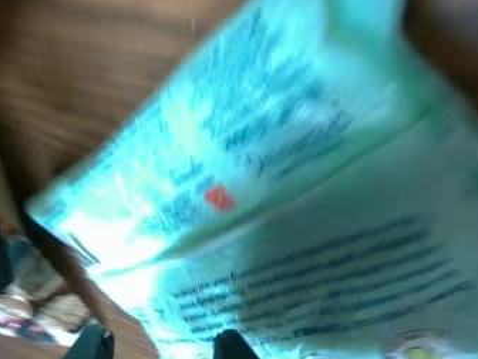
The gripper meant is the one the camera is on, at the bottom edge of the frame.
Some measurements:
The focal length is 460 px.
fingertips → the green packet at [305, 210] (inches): 1.6
